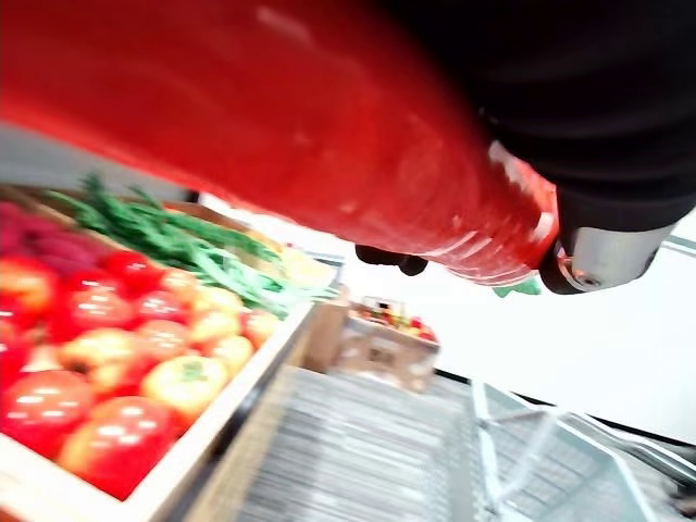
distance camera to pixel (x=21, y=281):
306 mm.
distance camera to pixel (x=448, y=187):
98 mm.
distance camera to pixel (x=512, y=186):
120 mm.
